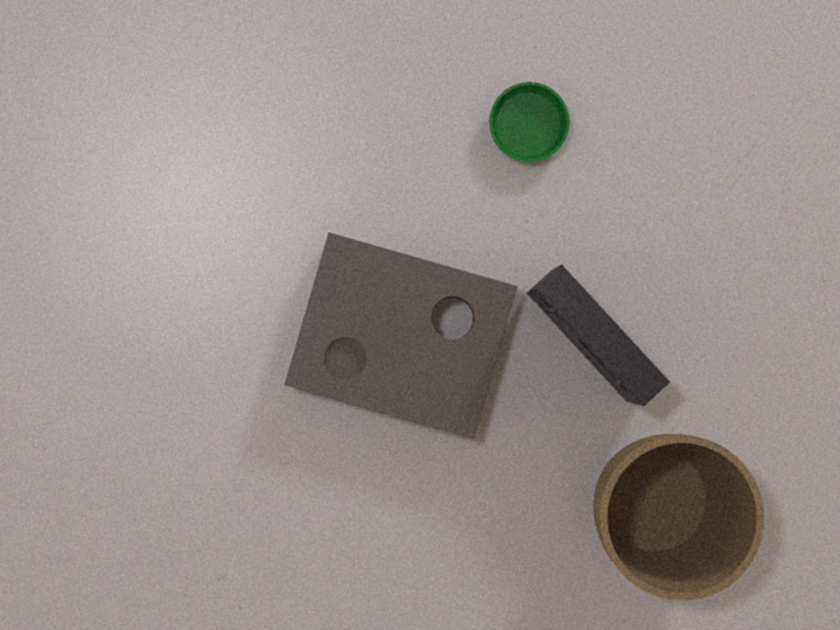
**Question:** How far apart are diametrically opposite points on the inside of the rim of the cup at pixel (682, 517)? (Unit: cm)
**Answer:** 9

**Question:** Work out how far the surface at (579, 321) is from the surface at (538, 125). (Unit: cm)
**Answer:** 15

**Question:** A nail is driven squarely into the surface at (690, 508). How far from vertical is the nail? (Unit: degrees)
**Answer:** 0

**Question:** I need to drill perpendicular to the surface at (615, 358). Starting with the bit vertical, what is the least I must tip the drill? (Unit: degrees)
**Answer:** 0

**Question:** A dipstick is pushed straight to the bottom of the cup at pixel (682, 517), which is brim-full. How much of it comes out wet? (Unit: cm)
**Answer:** 9

